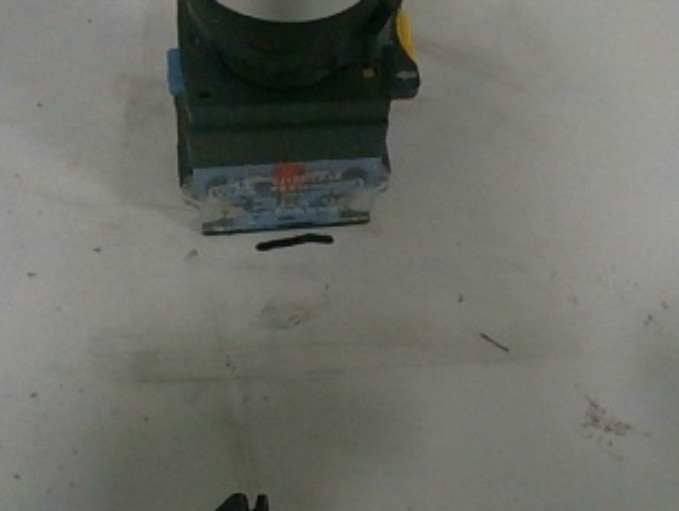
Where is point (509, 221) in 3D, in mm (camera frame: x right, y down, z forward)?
(34, -7, 177)

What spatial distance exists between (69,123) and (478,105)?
0.271 ft

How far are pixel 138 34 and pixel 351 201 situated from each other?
0.202 feet

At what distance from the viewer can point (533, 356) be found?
164 millimetres

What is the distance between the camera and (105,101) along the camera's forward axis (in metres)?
0.182

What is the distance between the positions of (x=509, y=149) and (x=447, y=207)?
2.0 cm

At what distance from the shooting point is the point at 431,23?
19.7cm

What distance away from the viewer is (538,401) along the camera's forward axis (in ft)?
0.527

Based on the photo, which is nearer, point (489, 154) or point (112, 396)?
point (112, 396)

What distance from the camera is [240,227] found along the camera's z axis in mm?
170

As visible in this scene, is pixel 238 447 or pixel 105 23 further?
pixel 105 23

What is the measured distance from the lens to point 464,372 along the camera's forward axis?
0.532ft

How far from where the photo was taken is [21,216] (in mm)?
170

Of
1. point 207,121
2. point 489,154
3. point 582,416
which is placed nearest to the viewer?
point 207,121

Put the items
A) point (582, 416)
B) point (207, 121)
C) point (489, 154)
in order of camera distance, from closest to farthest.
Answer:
point (207, 121)
point (582, 416)
point (489, 154)

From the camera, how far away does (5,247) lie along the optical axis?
167 mm

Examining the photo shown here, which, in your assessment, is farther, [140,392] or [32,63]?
[32,63]

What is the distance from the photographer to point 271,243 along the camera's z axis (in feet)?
0.560

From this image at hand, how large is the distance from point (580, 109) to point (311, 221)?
0.217ft

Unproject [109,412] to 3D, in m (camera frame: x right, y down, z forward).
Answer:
(-0.039, 0.027, 0.155)

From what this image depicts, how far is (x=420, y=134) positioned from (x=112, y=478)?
9.0 cm

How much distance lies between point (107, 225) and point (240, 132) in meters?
0.043

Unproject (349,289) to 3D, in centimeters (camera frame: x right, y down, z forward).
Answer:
(0.2, 0.7, 16.8)
